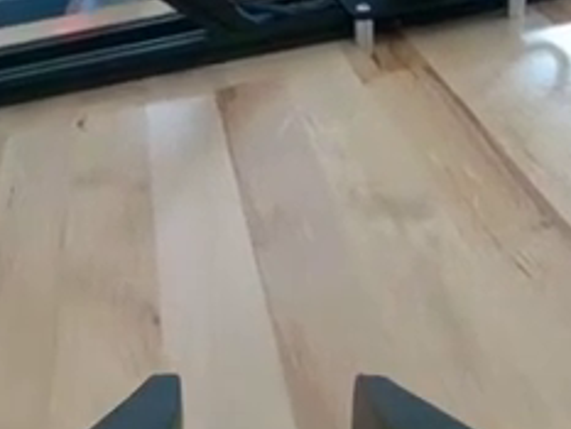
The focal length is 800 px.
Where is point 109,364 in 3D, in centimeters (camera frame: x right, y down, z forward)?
(-7.3, 6.1, 31.8)

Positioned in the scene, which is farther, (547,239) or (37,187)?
(37,187)

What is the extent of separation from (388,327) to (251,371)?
5.7cm

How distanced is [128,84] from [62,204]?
15.7 cm

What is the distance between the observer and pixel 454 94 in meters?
0.48

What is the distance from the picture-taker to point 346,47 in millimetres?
564

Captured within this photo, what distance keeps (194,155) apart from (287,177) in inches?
2.53

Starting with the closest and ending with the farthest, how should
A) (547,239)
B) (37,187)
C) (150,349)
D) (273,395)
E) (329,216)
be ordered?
(273,395)
(150,349)
(547,239)
(329,216)
(37,187)

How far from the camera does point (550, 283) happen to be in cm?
33.3

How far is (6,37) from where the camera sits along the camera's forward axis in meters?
0.65

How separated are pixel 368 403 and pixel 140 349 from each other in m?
0.24

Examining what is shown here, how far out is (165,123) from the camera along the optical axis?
499 mm

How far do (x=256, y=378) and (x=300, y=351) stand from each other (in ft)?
0.07

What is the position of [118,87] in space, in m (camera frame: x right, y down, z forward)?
(-0.118, -0.089, 0.558)

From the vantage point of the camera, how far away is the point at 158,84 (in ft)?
1.81

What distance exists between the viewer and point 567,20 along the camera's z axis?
0.56 metres

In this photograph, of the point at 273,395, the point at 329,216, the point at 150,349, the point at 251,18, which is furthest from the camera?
the point at 251,18

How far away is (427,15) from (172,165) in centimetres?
22.6

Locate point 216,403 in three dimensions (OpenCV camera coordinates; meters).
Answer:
(-0.026, 0.071, 0.294)

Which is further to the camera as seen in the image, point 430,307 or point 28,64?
point 28,64

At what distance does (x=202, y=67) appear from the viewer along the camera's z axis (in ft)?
1.86

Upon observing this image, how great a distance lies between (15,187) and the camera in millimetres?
454

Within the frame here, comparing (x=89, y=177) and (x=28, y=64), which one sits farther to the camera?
(x=28, y=64)
